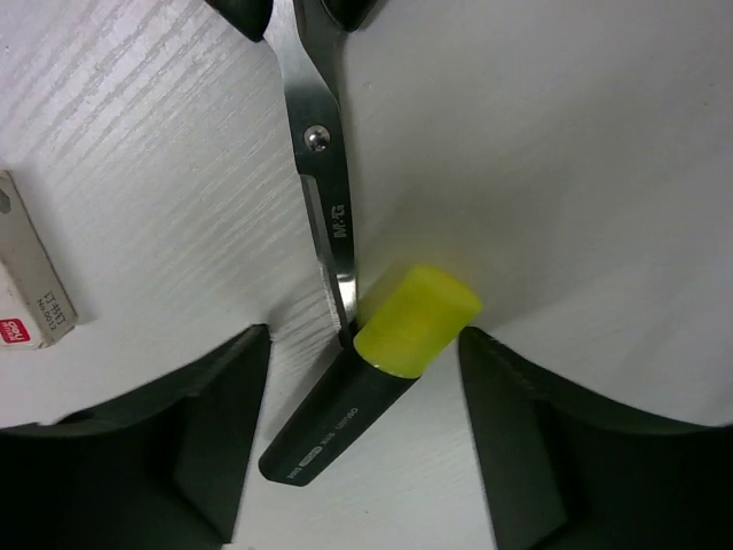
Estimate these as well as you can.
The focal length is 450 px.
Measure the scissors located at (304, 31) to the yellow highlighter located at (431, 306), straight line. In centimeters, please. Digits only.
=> 7.9
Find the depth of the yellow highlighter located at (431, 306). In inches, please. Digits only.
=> 5.2
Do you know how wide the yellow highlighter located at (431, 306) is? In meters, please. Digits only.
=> 0.023
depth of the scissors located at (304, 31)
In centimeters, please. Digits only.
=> 10.6
